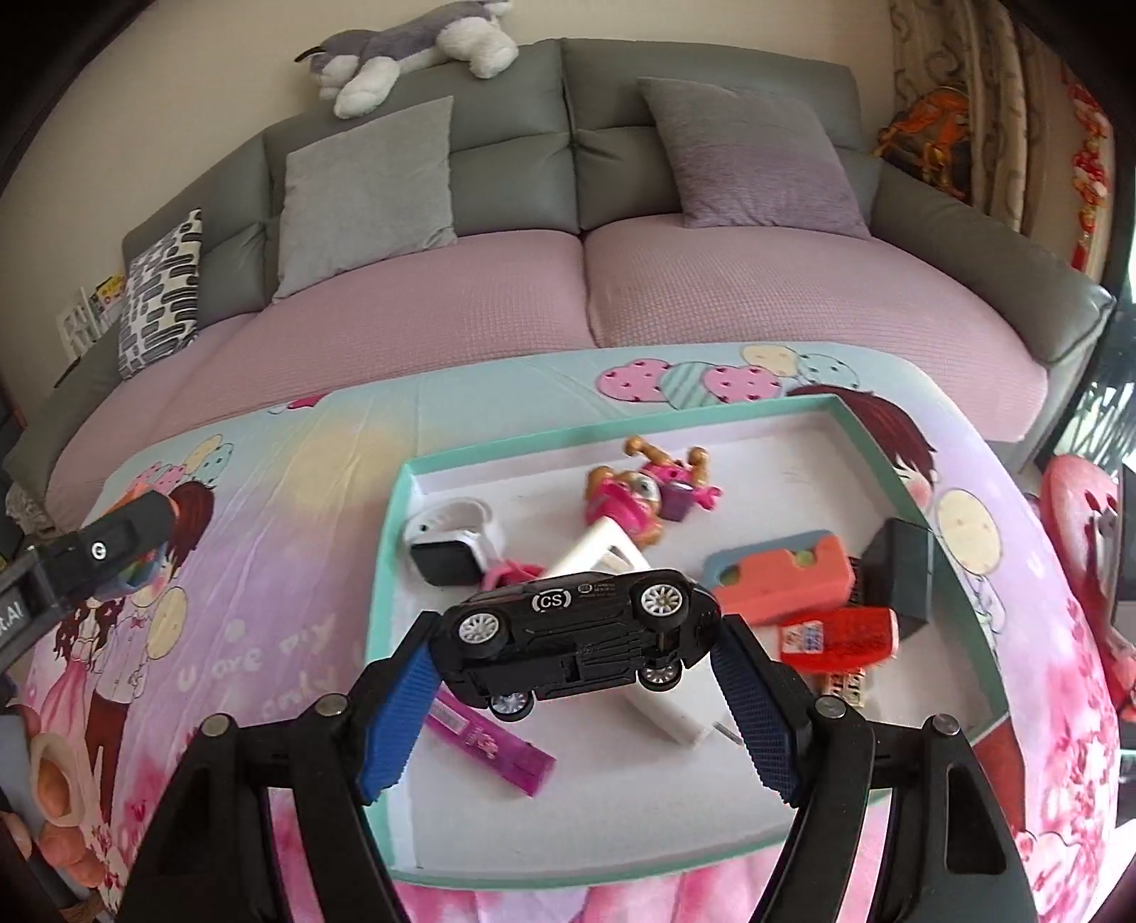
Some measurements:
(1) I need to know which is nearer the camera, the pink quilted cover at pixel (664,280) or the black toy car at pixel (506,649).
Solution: the black toy car
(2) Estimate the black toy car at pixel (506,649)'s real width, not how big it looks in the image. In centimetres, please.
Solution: 3.1 cm
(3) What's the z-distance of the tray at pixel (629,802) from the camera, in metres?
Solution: 0.150 m
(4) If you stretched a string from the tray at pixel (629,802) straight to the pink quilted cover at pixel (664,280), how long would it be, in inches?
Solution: 20.3 in
